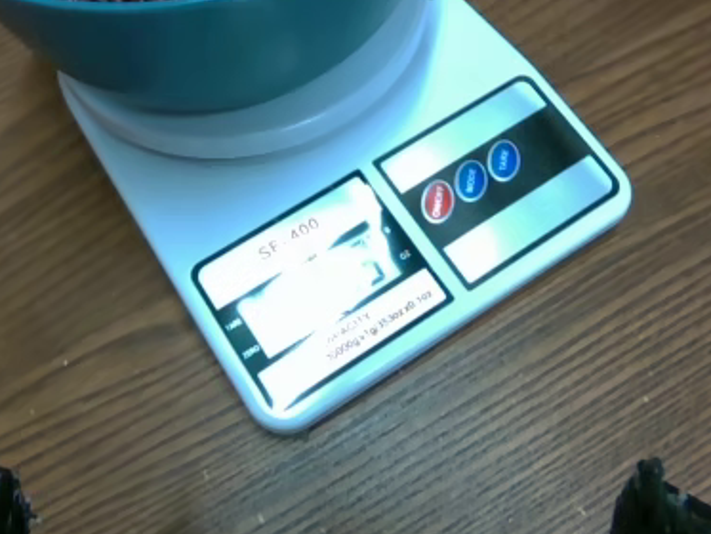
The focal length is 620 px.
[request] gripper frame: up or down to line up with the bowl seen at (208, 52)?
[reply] up
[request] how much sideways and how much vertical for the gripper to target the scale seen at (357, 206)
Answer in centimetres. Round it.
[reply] 1 cm right, then 0 cm up
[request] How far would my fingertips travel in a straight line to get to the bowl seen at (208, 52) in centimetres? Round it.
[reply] 12 cm
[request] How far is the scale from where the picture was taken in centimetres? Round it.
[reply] 21 cm
